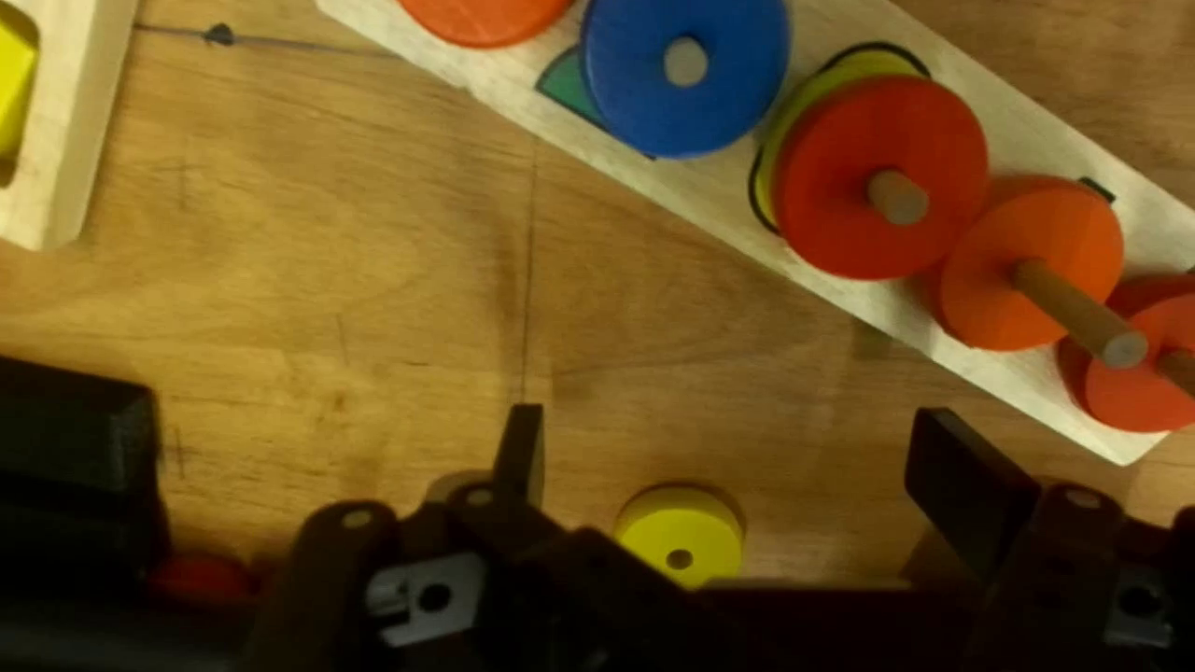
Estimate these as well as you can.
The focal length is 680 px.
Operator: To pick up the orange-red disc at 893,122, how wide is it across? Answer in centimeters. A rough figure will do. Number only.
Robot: 4
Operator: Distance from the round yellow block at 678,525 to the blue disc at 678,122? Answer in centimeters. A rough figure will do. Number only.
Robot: 11
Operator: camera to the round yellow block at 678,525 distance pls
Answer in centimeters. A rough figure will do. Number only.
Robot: 19
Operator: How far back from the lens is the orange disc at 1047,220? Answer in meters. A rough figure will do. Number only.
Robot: 0.13
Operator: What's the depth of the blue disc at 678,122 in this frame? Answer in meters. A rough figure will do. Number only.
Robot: 0.13
